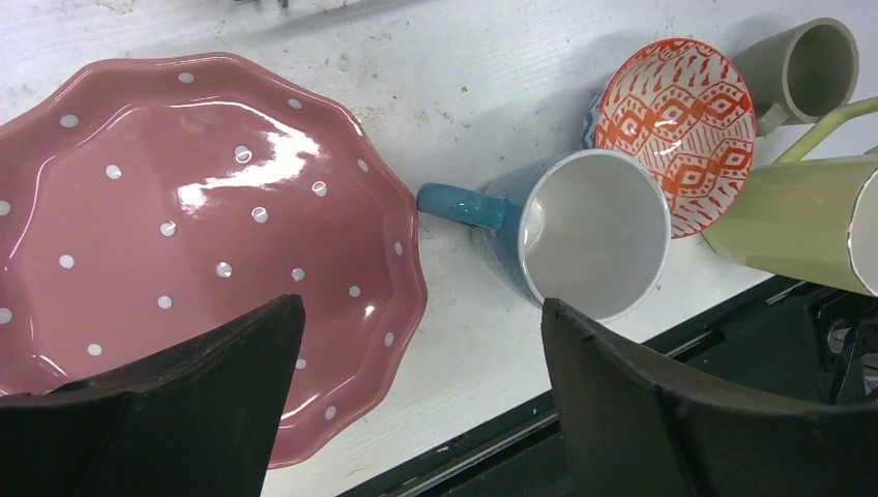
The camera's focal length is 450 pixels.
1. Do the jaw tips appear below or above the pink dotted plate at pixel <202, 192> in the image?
below
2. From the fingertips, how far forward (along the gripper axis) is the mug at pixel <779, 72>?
195 millimetres
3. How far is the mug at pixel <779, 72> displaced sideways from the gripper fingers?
226 millimetres right
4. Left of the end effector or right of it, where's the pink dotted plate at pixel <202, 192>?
left
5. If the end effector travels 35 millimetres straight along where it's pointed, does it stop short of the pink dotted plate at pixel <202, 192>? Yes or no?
yes
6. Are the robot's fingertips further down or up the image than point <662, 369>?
up
